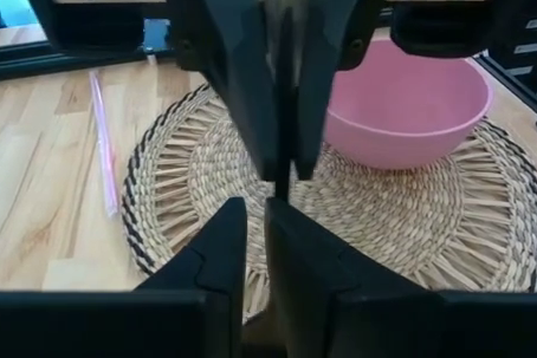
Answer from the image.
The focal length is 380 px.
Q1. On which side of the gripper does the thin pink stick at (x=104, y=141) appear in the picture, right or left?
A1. left

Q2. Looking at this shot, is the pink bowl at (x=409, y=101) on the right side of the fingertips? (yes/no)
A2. yes

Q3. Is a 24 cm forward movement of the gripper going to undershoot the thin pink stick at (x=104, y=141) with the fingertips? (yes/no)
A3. yes

